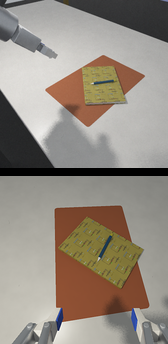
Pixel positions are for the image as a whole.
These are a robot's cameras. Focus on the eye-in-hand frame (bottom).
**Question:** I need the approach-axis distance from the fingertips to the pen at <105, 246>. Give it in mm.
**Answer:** Estimated 281 mm.

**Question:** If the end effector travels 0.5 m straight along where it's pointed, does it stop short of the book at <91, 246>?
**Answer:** Nope

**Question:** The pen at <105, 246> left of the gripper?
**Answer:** Nope

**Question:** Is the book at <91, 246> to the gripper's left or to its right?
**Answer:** Left, I think.

